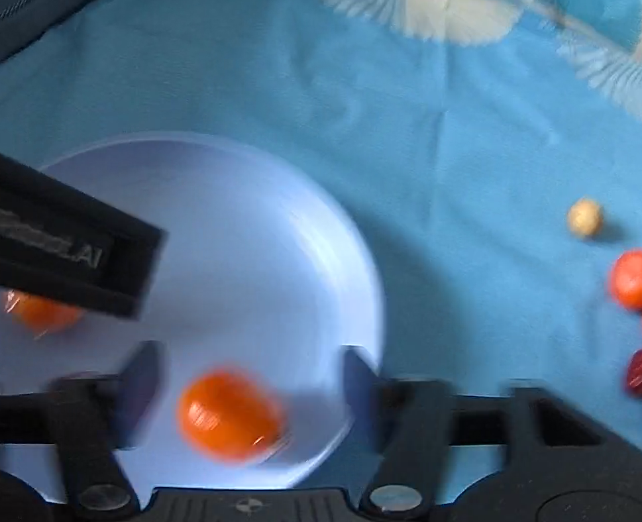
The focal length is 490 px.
> Could you tell me how far apart pixel (576, 257) and pixel (252, 256) really are? Reply in plain English.
Close to 20.5 cm.
> I need to know if pixel (423, 42) is closer than 100 cm to the camera.
yes
> Identify whichever of pixel (252, 256) and pixel (462, 165) lies farther from the camera. Reply in plain English.
Pixel (462, 165) is deeper.
